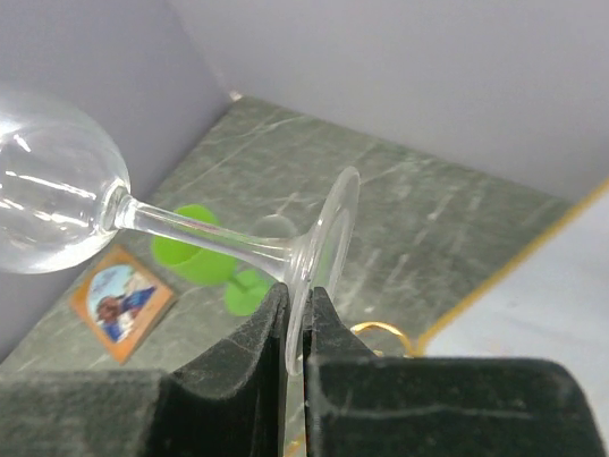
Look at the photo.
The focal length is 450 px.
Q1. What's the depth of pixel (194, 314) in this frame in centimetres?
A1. 66.7

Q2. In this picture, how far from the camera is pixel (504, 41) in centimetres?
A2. 42.6

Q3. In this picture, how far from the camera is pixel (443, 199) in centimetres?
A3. 61.2

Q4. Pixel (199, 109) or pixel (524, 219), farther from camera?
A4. pixel (199, 109)

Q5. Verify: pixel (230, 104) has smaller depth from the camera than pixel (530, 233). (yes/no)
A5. no

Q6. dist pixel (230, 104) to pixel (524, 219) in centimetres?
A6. 64.6

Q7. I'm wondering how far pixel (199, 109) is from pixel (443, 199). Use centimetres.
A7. 53.7

